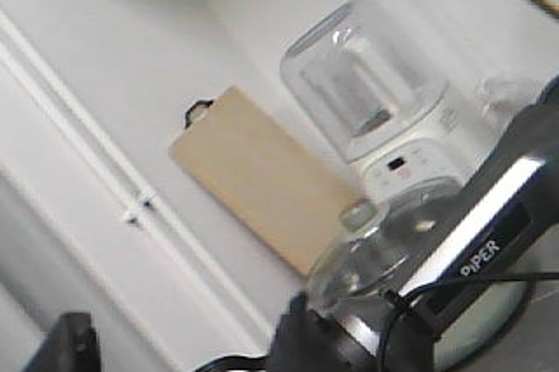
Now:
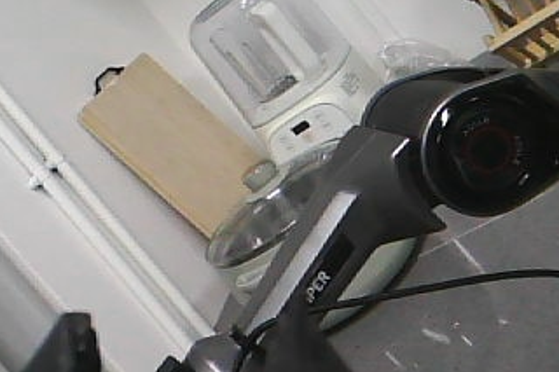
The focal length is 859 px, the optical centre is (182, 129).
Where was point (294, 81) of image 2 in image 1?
[388, 115]
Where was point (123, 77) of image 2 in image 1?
[212, 110]
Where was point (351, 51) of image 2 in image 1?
[449, 86]
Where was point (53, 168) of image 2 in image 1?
[146, 202]
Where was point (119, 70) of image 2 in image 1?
[209, 104]
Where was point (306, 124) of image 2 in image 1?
[402, 160]
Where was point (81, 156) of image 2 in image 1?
[172, 189]
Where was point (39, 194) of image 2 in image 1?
[133, 229]
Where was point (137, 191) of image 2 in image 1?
[228, 227]
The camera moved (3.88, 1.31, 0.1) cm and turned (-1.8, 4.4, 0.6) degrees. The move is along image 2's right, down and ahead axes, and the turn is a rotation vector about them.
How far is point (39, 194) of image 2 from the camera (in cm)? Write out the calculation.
Match in image 1: (133, 229)
Lens distortion: small
With the camera's turn undone = (133, 229) rotated by (1.8, -4.4, -0.6) degrees = (68, 203)
Parallax in x = 68 − 39 = 29 px
Pixels from centre = 68 − 182 = -114 px
Depth = (focal length × move right − pixels from centre × move ahead) / parallax = (859 × 3.88 − (-114) × 0.1) / 29 = (3332.92 − (-11.4)) / 29 = 3344.32 / 29 = 115.3 cm
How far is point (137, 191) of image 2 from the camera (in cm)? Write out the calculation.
Match in image 1: (228, 227)
Lens distortion: small
With the camera's turn undone = (228, 227) rotated by (1.8, -4.4, -0.6) degrees = (163, 199)
Parallax in x = 163 − 137 = 26 px
Pixels from centre = 163 − 182 = -19 px
Depth = (focal length × move right − pixels from centre × move ahead) / parallax = (859 × 3.88 − (-19) × 0.1) / 26 = (3332.92 − (-1.9)) / 26 = 3334.82 / 26 = 128.3 cm
